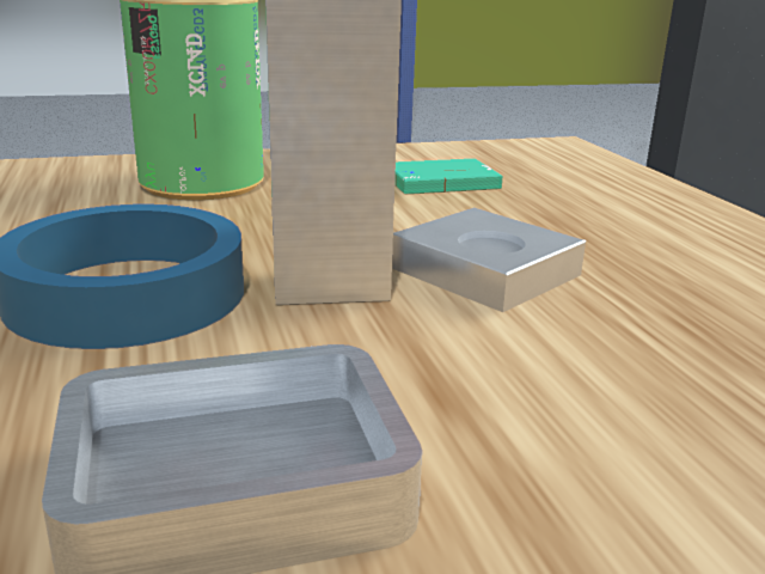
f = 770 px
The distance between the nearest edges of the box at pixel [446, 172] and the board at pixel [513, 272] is 3.2 in.
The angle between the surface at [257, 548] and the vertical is 0°.
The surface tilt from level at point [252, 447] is 0°.
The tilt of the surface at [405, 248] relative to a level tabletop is 90°.
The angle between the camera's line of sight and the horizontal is 23°.
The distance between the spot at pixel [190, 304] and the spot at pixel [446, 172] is 9.2 in.
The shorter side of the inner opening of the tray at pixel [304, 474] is 2.1 in.
